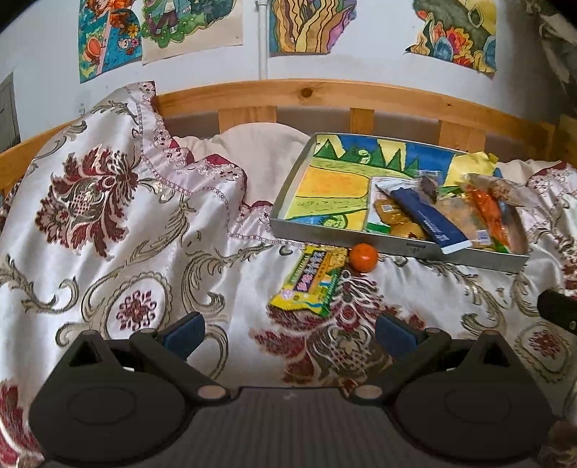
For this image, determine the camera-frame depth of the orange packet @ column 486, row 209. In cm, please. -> About 29.7 centimeters.
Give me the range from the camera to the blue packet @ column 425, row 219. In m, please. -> About 0.299 meters.
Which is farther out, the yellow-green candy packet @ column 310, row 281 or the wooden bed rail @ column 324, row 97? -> The wooden bed rail.
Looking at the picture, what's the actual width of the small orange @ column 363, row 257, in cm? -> About 3.4 centimeters.
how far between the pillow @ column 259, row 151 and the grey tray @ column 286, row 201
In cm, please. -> About 13.1 centimeters.
